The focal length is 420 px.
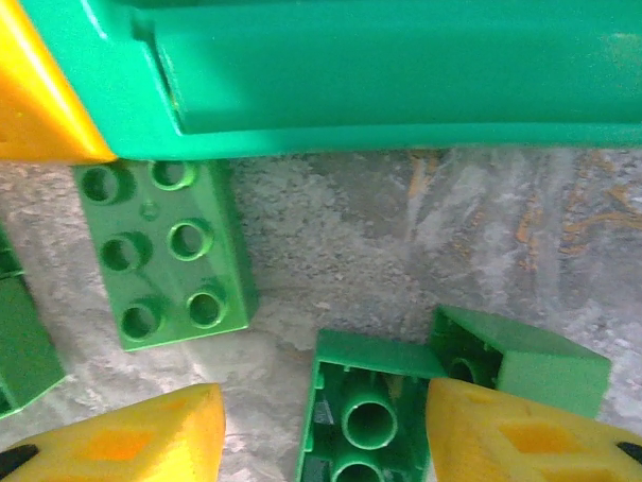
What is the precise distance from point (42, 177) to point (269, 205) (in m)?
0.06

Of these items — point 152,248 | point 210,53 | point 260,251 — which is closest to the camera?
point 210,53

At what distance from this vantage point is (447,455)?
81 millimetres

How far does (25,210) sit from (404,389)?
11.5 cm

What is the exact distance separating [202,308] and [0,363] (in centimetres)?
5.0

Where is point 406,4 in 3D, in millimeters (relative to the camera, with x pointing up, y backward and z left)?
(36, -63, -13)

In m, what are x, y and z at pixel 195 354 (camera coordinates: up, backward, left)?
(-0.033, -0.120, 0.036)

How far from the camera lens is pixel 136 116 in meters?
0.07

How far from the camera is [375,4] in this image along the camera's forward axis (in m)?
0.06

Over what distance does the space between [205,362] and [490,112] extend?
0.10 m

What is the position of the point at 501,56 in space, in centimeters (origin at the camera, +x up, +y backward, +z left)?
(3.0, -6.8, -3.0)

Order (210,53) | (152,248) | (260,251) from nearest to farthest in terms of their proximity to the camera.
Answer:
(210,53), (152,248), (260,251)

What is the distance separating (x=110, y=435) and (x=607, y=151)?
0.439 ft

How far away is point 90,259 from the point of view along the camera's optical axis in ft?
0.38

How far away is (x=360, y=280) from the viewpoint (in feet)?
0.38

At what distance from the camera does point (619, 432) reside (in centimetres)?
6.5

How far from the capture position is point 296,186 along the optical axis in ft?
0.37

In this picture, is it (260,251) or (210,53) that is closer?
(210,53)

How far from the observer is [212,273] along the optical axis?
9.6 centimetres

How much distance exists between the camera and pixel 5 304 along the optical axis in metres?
0.11

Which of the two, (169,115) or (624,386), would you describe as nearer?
(169,115)

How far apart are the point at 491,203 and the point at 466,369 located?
4.5 cm

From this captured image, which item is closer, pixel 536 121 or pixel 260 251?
pixel 536 121
